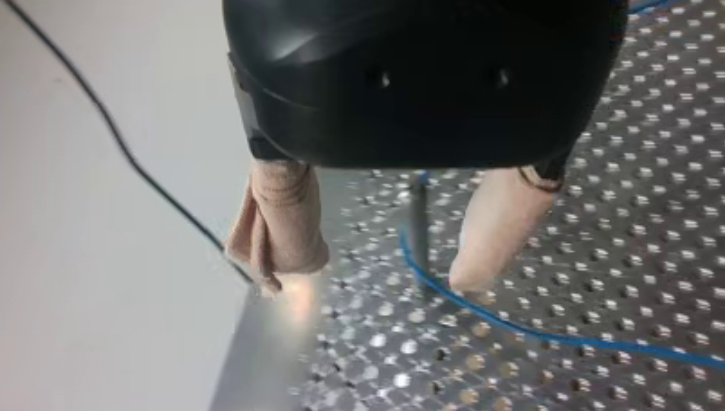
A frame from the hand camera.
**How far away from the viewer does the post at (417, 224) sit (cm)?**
I'd estimate 36.2 cm.

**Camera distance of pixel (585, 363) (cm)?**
I'd say 31.9 cm.

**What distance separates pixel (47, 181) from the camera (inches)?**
Estimated at 16.3 in.

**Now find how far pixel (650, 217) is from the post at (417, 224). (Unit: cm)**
Best guess: 14.5 cm.

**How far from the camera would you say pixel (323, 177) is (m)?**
Approximately 0.384 m.

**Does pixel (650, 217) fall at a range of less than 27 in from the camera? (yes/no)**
yes

